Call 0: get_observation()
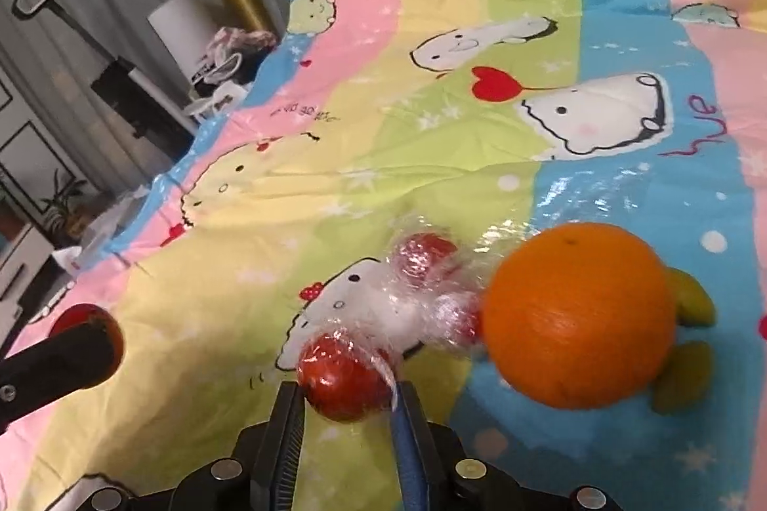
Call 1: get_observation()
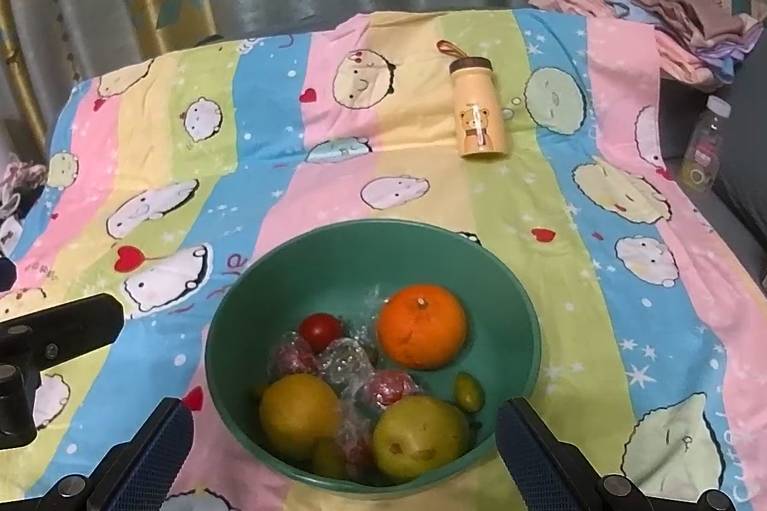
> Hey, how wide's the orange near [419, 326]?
Approx. 67 millimetres
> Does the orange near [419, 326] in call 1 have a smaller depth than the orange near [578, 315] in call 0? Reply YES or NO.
NO
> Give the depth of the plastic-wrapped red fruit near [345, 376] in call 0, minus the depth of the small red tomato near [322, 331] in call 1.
-196 millimetres
